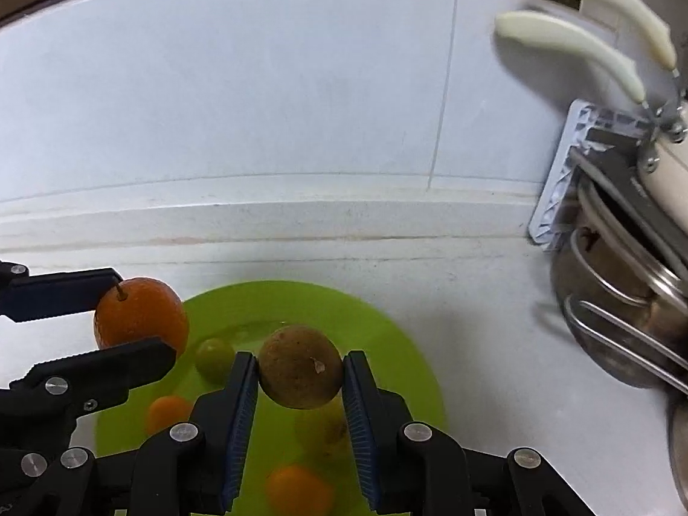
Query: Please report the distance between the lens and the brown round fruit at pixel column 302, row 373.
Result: I'd say 10.8cm.
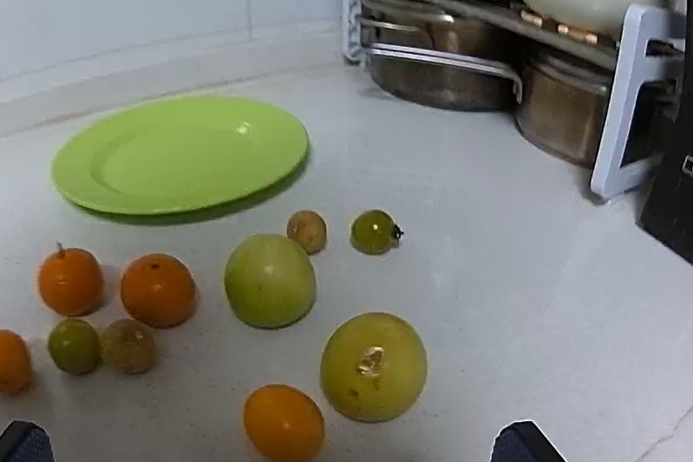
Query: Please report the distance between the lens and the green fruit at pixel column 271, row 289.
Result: I'd say 27.1cm.
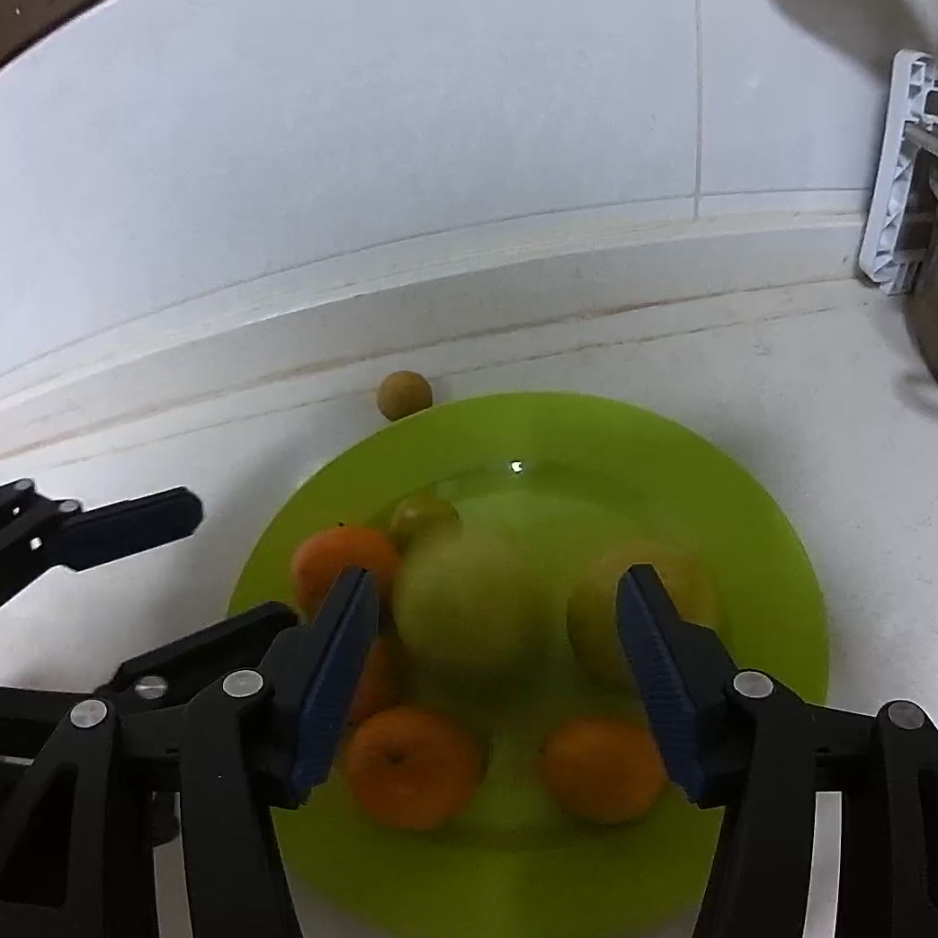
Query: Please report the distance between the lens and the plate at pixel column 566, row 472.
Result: I'd say 23.0cm.
